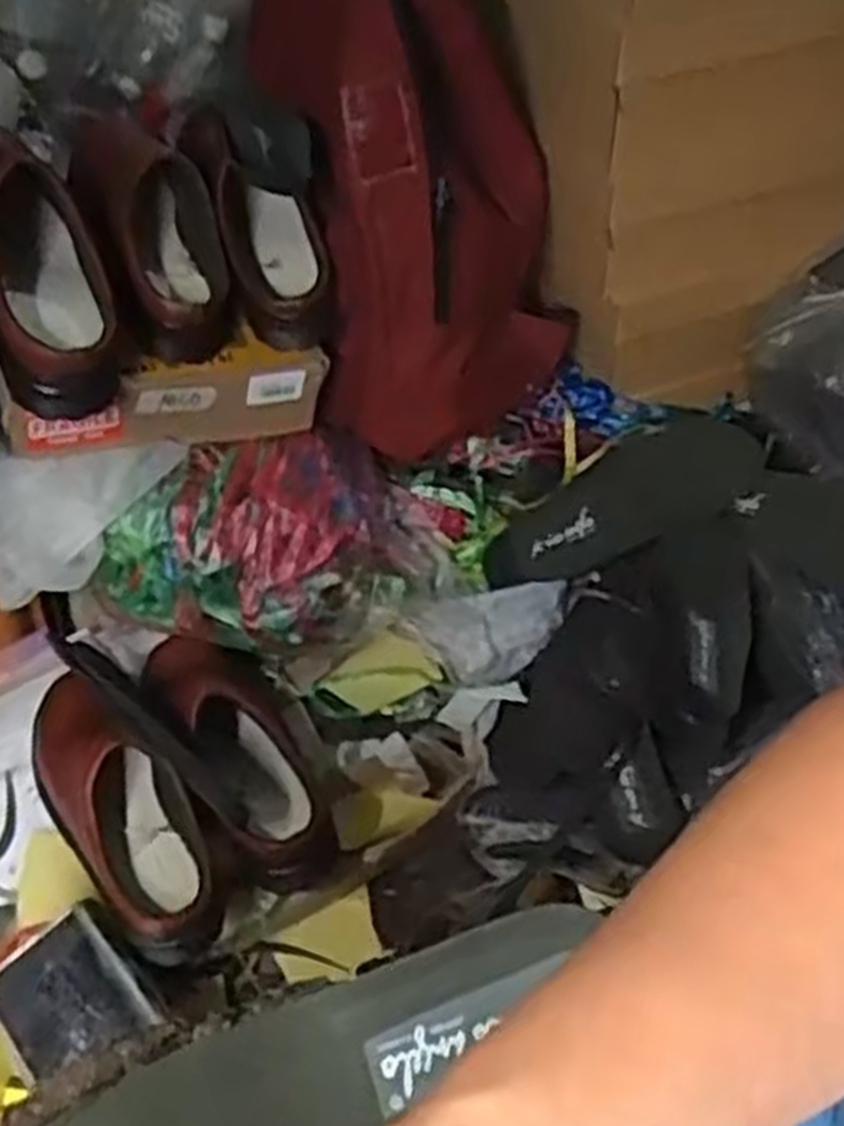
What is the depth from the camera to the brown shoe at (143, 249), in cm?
90.0
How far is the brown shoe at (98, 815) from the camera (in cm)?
86.3
